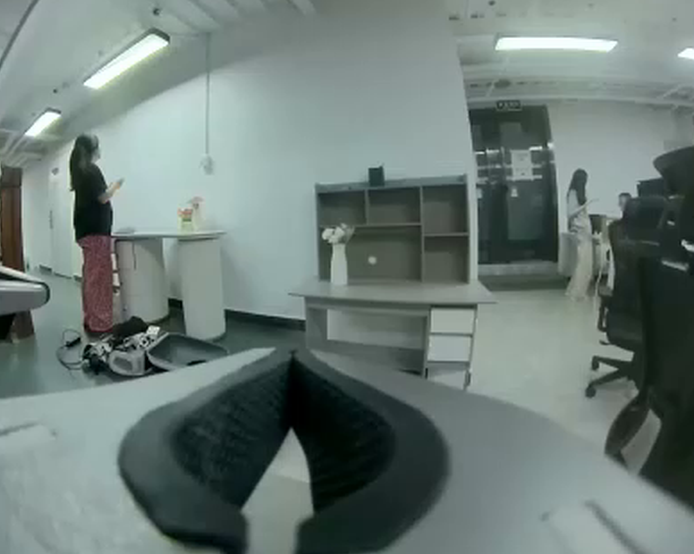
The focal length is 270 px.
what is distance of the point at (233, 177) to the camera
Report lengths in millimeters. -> Depth: 1974 millimeters.
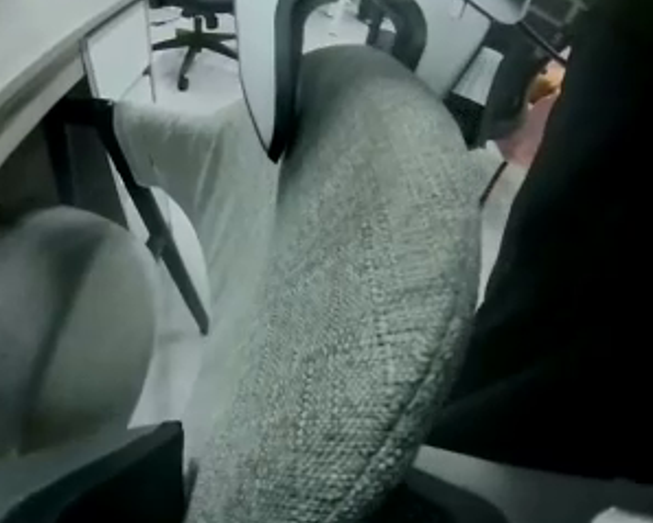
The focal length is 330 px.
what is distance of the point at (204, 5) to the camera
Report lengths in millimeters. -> Depth: 1178 millimeters.
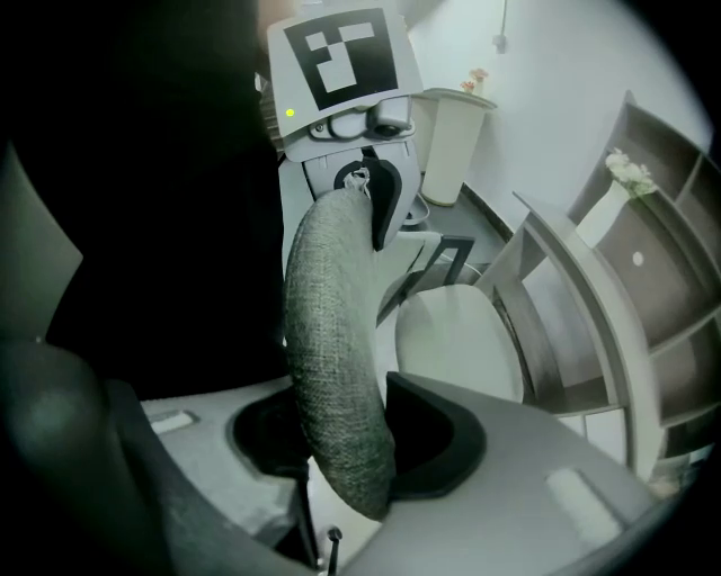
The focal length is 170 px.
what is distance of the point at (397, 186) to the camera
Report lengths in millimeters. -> Depth: 139 millimeters.
